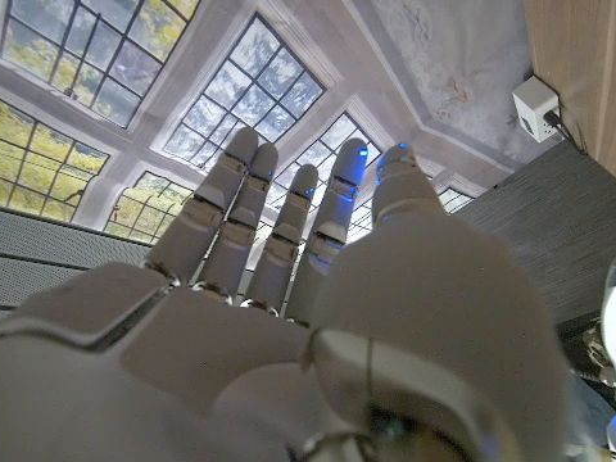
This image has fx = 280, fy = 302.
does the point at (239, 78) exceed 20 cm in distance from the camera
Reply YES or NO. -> YES
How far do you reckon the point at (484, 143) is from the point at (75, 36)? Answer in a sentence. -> Taking depth into account, the point at (484, 143) and the point at (75, 36) are 92.4 cm apart.
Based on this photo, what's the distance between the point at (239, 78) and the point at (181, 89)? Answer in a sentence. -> The vector from the point at (239, 78) to the point at (181, 89) has a length of 9.3 cm.
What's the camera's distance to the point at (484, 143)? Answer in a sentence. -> In this image, the depth of the point at (484, 143) is roughly 84.9 cm.
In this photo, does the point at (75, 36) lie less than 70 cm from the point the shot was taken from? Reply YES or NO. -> YES
